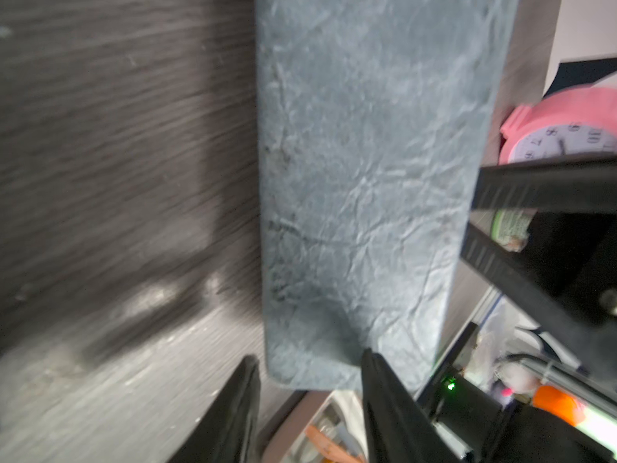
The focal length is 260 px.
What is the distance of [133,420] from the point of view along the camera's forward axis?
0.101m

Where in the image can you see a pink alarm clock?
[576, 125]

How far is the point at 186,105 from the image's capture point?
78 mm

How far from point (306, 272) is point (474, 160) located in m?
0.057

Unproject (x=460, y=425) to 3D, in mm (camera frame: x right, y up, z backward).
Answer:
(175, -209, -313)

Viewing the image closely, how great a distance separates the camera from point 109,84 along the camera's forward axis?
0.067 meters

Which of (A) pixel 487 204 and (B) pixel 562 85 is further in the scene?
(B) pixel 562 85

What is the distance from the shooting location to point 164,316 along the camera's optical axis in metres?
0.095

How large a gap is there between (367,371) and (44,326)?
0.321 feet

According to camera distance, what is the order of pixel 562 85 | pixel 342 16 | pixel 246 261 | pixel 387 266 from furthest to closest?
pixel 562 85 > pixel 246 261 > pixel 387 266 > pixel 342 16

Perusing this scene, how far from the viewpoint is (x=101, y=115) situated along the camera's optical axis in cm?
6.8

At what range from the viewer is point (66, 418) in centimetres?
8.6

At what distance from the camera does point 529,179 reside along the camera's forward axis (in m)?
0.086

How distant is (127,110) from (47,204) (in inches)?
1.20

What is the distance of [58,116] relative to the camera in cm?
6.4

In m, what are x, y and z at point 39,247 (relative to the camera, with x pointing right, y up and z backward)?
(-0.071, -0.004, -0.069)

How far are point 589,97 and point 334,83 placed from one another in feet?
0.938

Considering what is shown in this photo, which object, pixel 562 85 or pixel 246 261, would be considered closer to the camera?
pixel 246 261
